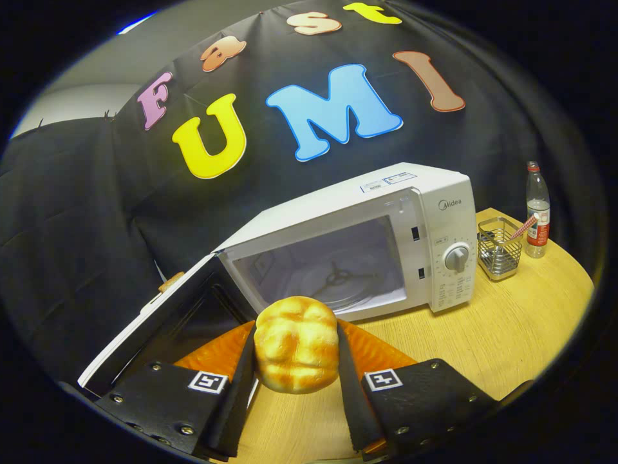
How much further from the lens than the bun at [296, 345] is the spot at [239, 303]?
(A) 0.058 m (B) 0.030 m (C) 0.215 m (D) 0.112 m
C

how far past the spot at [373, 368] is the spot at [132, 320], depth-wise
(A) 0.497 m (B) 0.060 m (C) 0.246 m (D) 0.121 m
A

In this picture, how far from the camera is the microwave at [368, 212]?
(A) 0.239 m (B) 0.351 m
A

